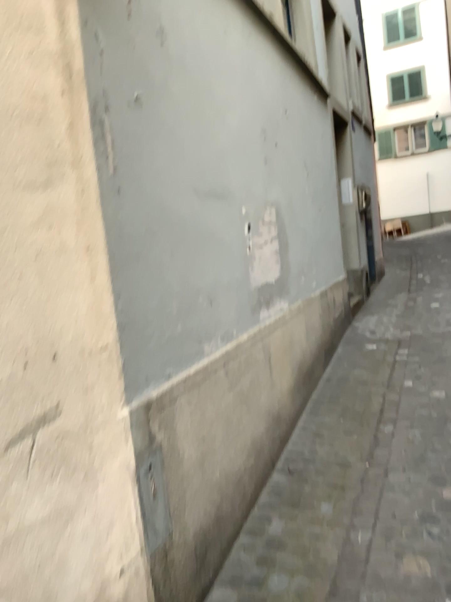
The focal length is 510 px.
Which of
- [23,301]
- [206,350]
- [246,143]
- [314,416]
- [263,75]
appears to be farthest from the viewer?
[314,416]

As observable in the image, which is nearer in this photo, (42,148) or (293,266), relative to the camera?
(42,148)

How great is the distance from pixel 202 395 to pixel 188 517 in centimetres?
44

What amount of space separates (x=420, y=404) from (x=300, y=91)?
2557 mm

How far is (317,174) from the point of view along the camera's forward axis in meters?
4.47

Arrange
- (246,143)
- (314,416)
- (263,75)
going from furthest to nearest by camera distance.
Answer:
(314,416) → (263,75) → (246,143)

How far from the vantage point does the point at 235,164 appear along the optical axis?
252cm

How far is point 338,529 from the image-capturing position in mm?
2174

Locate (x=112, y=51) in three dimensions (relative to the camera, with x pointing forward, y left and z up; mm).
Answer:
(1535, 345, 751)

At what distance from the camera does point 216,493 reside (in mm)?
2012

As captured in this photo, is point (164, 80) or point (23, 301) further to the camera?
point (164, 80)

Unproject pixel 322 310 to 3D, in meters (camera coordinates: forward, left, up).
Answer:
(4.18, -0.79, -0.09)

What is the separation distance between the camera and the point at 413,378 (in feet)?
12.4

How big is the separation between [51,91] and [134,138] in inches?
16.7

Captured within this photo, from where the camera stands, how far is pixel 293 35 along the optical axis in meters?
3.89

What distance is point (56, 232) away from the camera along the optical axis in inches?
48.1

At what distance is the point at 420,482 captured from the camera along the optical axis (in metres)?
2.43

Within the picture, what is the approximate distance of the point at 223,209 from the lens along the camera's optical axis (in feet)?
7.64

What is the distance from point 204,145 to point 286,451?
173 cm

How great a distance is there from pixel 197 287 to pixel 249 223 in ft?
2.52

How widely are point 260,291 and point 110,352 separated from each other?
1465mm

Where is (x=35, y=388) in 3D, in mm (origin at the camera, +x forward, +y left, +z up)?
(1143, 432, -201)

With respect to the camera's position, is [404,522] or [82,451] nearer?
[82,451]
